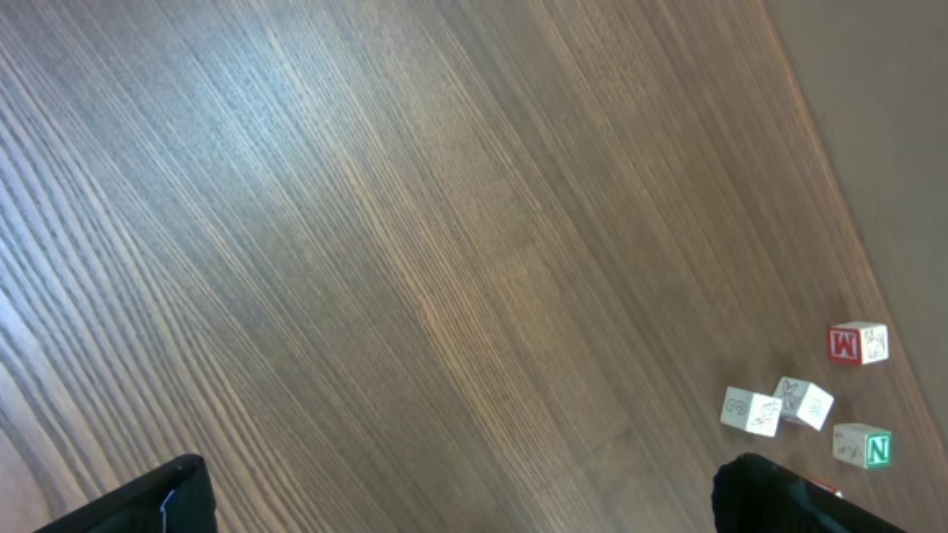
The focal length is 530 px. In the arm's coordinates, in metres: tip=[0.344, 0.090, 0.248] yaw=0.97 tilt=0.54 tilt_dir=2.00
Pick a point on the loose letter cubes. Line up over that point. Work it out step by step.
Loose letter cubes: pixel (800, 406)
Where the gripper would land: (353, 344)
Gap right in the image ≈ 0.346 m
Gap up in the image ≈ -0.052 m
Image right, in the arm's axes = (cos(yaw), sin(yaw)) = (cos(0.97), sin(0.97)) = (0.565, 0.825)
Image up, in the arm's axes = (-sin(yaw), cos(yaw)) = (-0.825, 0.565)
Move = gap right * image right + gap up * image up = 0.346 * (0.565, 0.825) + (-0.052) * (-0.825, 0.565) = (0.238, 0.256) m
Goal = tip + move = (0.344, 0.090) + (0.238, 0.256) = (0.582, 0.346) m
Length of the move = sqrt(0.238^2 + 0.256^2) = 0.350 m
Already lined up (within 0.02 m)? 0.350 >= 0.02, so no
